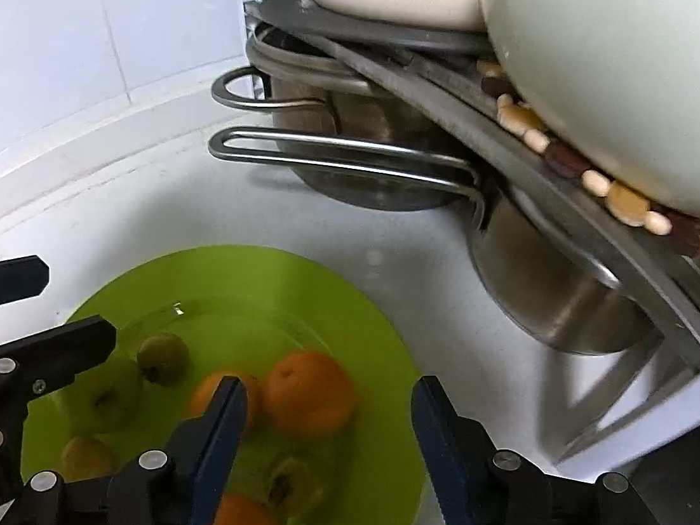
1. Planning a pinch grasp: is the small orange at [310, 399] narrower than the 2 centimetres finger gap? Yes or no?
no
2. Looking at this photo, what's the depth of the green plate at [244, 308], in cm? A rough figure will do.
Depth: 22 centimetres.
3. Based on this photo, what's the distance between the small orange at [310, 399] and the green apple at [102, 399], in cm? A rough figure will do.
approx 10 centimetres
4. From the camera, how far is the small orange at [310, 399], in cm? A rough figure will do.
Its depth is about 16 centimetres.
